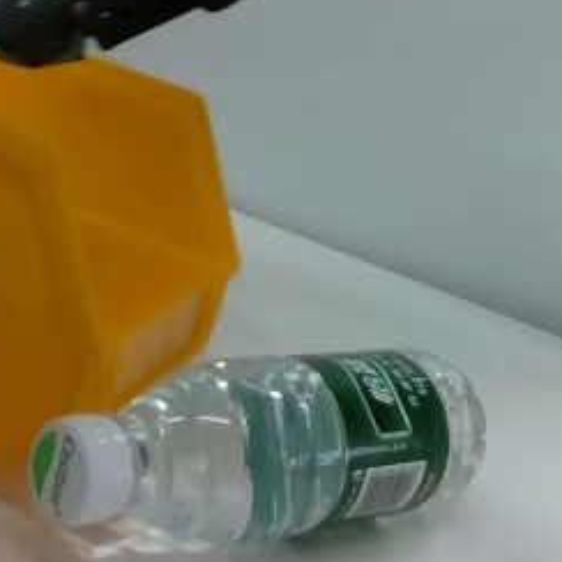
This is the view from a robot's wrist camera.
Do you know how wide the bottle at <245, 447> is? No need to be exact.

57 millimeters.

Where along the depth axis is the bottle at <245, 447>, counting from the camera? No need to be exact.

442 millimeters.

